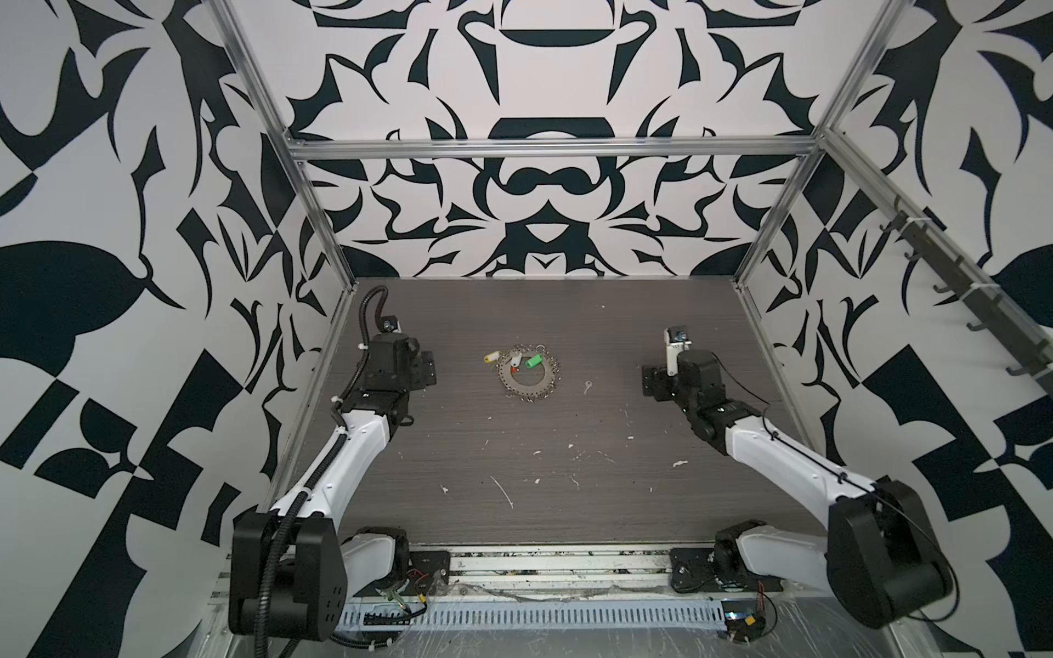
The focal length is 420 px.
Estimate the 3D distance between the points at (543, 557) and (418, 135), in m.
0.92
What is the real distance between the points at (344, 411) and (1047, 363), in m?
0.90
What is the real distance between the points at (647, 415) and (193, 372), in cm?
88.9
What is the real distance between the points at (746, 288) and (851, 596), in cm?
98.5
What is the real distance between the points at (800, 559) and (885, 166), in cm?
72.5
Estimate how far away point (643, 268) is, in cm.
125.0
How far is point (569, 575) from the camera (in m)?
0.76
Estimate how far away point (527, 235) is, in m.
1.16
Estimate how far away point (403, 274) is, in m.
1.26
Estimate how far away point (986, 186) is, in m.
0.61
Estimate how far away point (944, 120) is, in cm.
70.4
